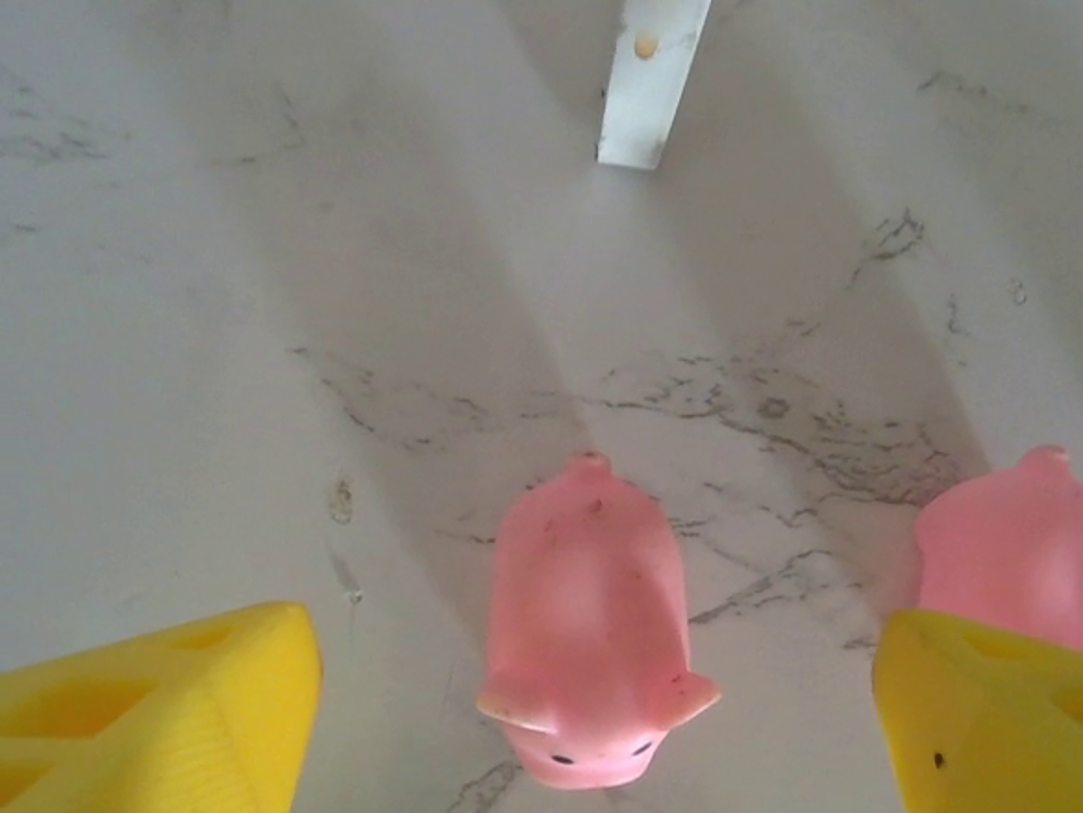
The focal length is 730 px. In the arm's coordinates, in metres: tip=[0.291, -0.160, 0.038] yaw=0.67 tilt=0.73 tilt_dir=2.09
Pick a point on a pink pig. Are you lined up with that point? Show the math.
Pink pig: at (589, 682)
Where the gripper would land if lowered straight down: (594, 642)
Gap right in the image ≈ -0.002 m
Gap up in the image ≈ -0.005 m
Image right, in the arm's axes = (cos(yaw), sin(yaw)) = (cos(0.67), sin(0.67)) = (0.784, 0.621)
Image up, in the arm's axes = (-sin(yaw), cos(yaw)) = (-0.621, 0.784)
Move = gap right × image right + gap up × image up = -0.002 × (0.784, 0.621) + (-0.005) × (-0.621, 0.784) = (0.002, -0.005) m
New position = tip + move = (0.291, -0.160) + (0.002, -0.005) = (0.293, -0.165) m
Length of the move = √(0.002² + (-0.005)²) = 0.005 m
Lined up (within 0.02 m)? 0.005 < 0.02, so yes
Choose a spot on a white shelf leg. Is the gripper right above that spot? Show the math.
White shelf leg: at (663, 10)
Where the gripper would land if lowered straight down: (594, 642)
Gap right in the image ≈ 0.005 m
Gap up in the image ≈ 0.084 m
Image right, in the arm's axes = (cos(yaw), sin(yaw)) = (cos(0.67), sin(0.67)) = (0.784, 0.621)
Image up, in the arm's axes = (-sin(yaw), cos(yaw)) = (-0.621, 0.784)
Move = gap right × image right + gap up × image up = 0.005 × (0.784, 0.621) + 0.084 × (-0.621, 0.784) = (-0.048, 0.069) m
New position = tip + move = (0.291, -0.160) + (-0.048, 0.069) = (0.243, -0.091) m
Length of the move = √((-0.048)² + 0.069²) = 0.084 m
Lined up (within 0.02 m)? 0.084 ≥ 0.02, so no
